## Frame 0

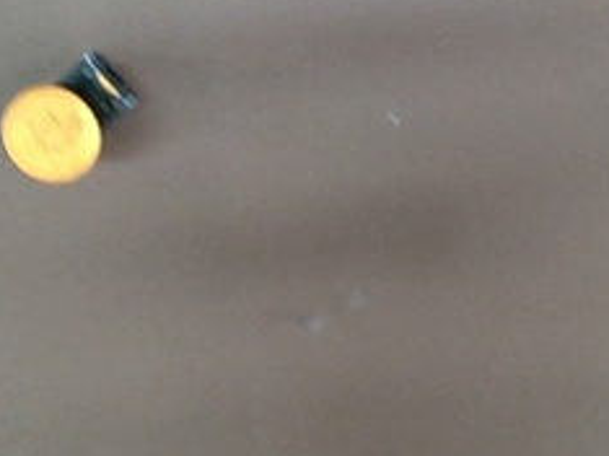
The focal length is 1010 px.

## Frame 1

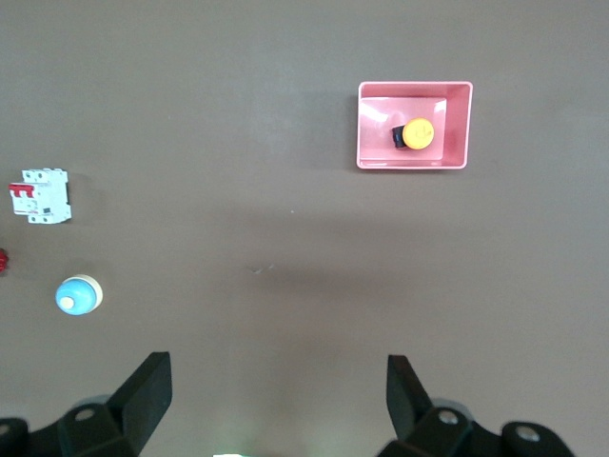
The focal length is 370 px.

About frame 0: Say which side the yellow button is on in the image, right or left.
left
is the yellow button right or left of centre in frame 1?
right
